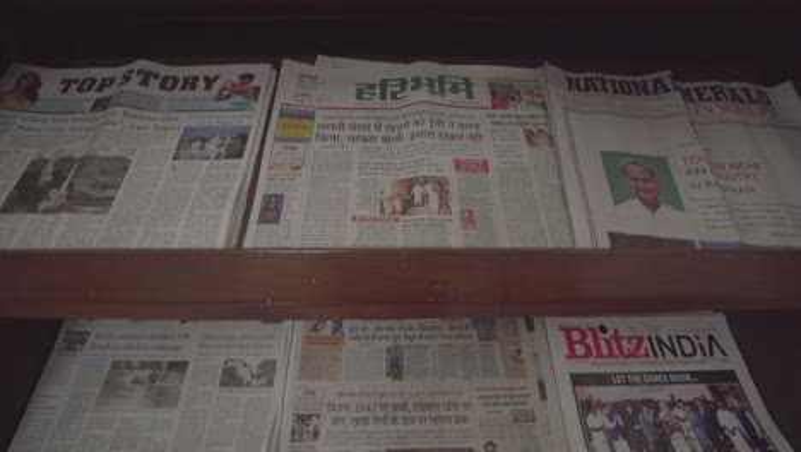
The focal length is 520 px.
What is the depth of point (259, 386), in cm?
57.4
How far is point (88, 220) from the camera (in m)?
0.537
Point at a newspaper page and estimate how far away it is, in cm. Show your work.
Location: (409, 160)
Opposite edges: (262, 160), (557, 163)
Size in the image = sqrt((557 - 262)**2 + (163 - 160)**2) = 295 px
Physical size ~ 34.0 cm
Depth = focal length * physical size / size in the image = 520 * 34.0 / 295 = 59.9 cm
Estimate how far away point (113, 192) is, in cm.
56.0
